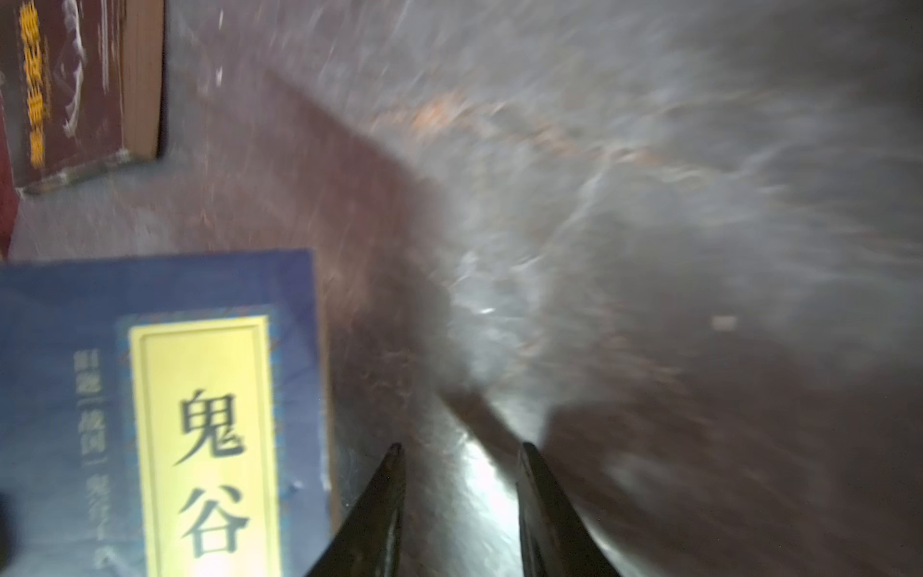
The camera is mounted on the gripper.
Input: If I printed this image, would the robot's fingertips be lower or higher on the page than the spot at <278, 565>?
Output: higher
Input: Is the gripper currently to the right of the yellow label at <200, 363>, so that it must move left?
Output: yes
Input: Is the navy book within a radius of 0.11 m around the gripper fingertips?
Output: yes
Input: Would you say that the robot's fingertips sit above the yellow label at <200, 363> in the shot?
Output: no
